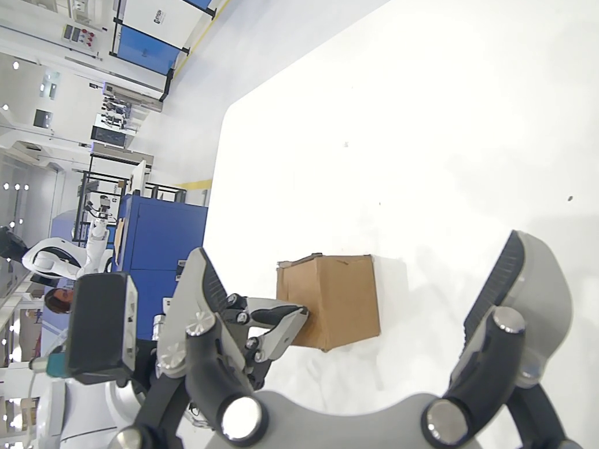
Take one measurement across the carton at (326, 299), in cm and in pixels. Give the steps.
Real size ≈ 8.7 cm
Edge pixels: (322, 255), (332, 348)
Apparent size = √((332 − 322)² + (348 − 255)²) = 94 px
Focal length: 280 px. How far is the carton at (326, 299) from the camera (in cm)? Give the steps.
Depth = focal length × real size ÷ apparent size = 280 × 8.7 ÷ 94 = 25.9 cm
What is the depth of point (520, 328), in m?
0.07
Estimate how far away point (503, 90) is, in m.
0.23
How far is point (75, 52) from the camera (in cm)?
386.7
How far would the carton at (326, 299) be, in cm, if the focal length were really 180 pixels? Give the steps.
Depth = focal length × real size ÷ apparent size = 180 × 8.7 ÷ 94 = 16.7 cm
